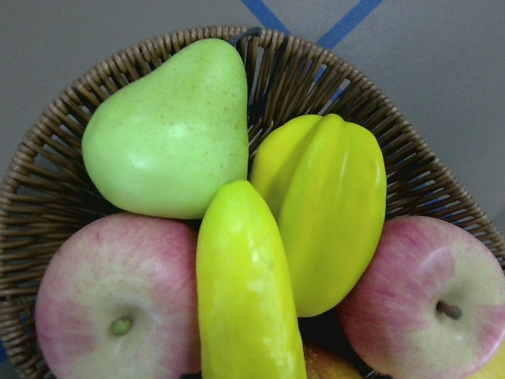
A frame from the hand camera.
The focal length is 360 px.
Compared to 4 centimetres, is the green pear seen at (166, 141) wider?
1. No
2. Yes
2.
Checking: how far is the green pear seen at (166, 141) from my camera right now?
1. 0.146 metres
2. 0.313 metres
1.
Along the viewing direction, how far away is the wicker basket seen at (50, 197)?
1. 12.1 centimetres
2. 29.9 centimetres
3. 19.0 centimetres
3.
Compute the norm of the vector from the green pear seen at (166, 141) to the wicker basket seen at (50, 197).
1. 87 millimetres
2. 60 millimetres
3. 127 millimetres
1.
